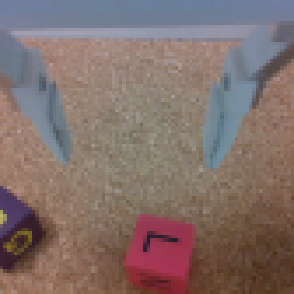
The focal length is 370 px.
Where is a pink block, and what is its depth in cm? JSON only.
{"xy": [159, 250], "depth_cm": 21.1}
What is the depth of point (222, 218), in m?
0.258
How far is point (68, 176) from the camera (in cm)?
28.6
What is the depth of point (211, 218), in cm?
25.8
